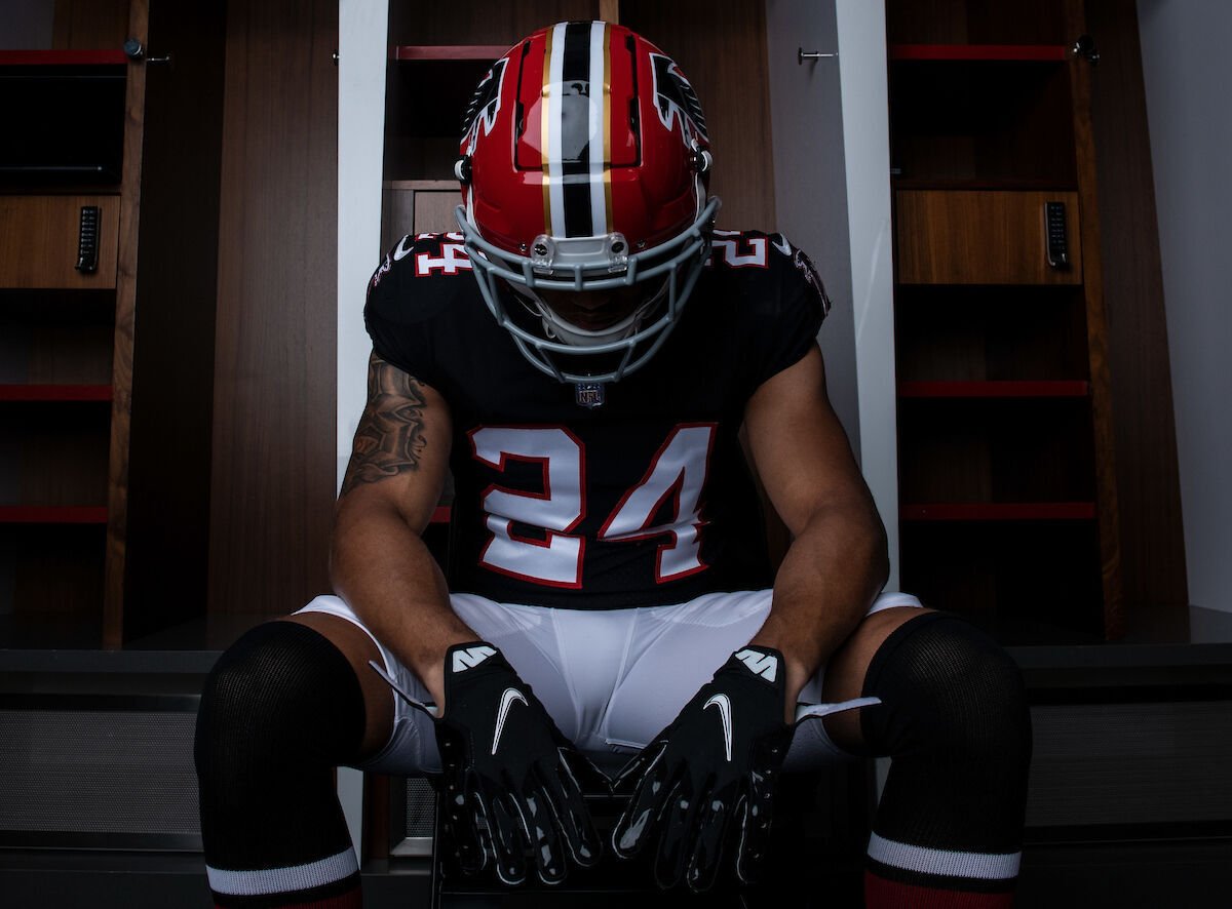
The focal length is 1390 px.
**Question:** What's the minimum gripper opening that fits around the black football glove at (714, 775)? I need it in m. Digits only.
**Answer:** 0.11

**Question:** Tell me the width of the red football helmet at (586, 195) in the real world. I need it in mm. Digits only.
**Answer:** 238

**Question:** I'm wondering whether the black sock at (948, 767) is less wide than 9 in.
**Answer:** yes

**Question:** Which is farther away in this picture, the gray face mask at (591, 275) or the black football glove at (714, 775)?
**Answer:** gray face mask

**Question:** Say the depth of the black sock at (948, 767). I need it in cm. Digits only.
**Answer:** 110

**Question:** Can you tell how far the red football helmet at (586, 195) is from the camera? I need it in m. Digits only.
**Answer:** 1.28

